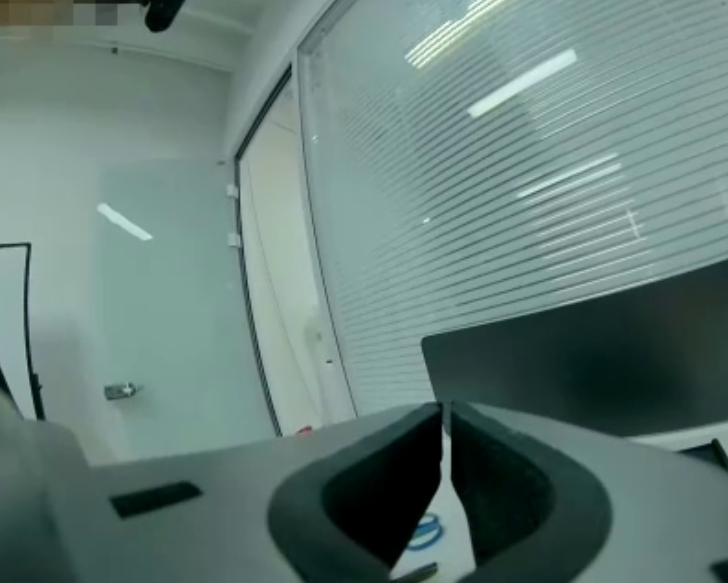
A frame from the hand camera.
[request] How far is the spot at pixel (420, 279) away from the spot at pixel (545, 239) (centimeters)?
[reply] I'd say 29.0 cm.
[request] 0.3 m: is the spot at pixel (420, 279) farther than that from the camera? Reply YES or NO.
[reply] YES
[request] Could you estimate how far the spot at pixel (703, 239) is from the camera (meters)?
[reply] 0.194 m or so.
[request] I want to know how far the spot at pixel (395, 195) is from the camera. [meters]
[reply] Roughly 0.657 m from the viewpoint.
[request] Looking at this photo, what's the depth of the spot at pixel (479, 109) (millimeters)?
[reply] The depth is 458 mm.
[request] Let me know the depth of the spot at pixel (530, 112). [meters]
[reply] 0.378 m, roughly.
